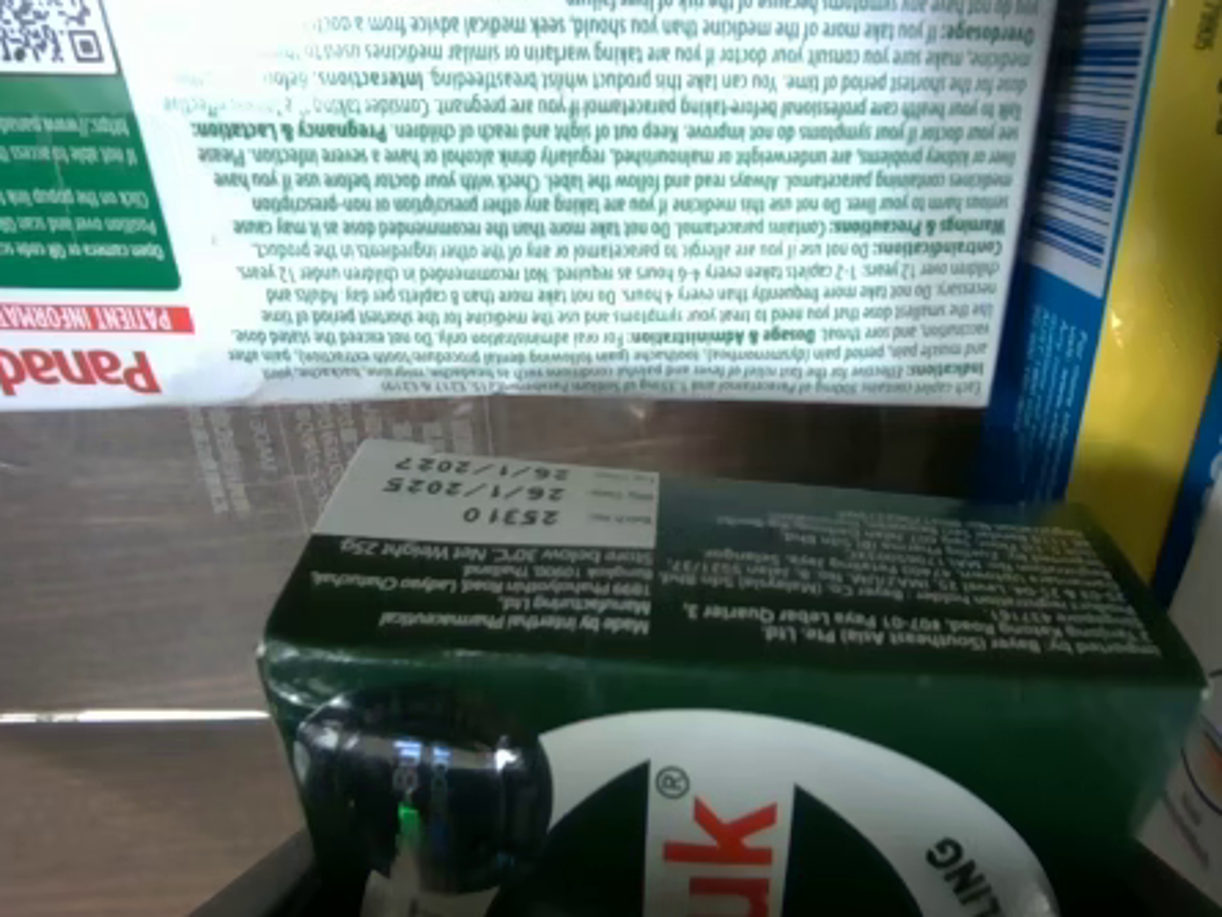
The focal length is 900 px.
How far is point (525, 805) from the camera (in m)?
0.064
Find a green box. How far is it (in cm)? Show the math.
Pixel: (731, 632)
Opposite edges: (264, 680), (1166, 770)
Span in the image = sqrt((1166 - 264)^2 + (770 - 680)^2) = 906 px
True span: about 6.4 cm
Distance = focal length * true span / span in the image = 900 * 6.4 / 906 = 6.4 cm
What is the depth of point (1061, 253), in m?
0.096
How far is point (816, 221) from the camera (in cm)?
9.2
